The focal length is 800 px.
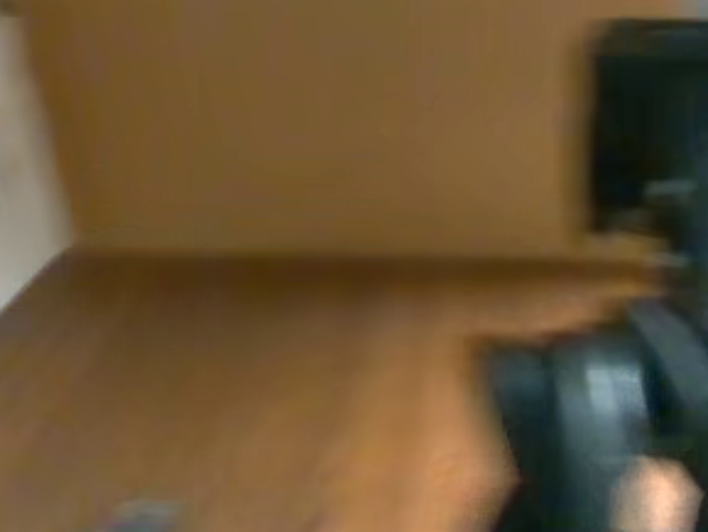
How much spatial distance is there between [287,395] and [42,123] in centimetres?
48.9

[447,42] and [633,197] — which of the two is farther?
[447,42]

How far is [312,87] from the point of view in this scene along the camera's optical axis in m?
0.891

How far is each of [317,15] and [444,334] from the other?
36.5cm

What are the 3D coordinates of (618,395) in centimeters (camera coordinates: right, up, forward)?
(3.3, -1.6, 9.9)

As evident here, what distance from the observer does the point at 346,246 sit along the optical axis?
3.200ft

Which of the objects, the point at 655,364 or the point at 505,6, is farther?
the point at 505,6

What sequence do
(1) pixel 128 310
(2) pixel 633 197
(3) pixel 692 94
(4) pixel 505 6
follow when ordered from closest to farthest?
(3) pixel 692 94 → (2) pixel 633 197 → (4) pixel 505 6 → (1) pixel 128 310

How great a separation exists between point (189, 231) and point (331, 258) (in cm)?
18.5

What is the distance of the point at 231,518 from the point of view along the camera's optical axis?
61.5 centimetres

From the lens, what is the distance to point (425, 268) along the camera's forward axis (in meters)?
0.941

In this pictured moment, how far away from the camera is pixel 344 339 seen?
2.689ft

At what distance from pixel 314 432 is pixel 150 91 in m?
0.466

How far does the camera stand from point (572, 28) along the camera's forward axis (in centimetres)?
80.8

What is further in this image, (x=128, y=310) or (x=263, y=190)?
(x=263, y=190)

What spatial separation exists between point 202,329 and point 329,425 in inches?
8.53

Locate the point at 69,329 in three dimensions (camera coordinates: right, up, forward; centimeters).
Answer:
(-30.6, -6.9, 87.0)

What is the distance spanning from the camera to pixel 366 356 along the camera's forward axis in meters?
0.790

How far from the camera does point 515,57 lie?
0.834 meters

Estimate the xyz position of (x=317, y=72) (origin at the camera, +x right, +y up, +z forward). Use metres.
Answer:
(-0.040, 0.214, 0.883)

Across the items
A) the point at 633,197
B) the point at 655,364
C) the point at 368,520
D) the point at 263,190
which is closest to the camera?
the point at 655,364

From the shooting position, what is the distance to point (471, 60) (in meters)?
0.845

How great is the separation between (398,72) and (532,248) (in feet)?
0.852
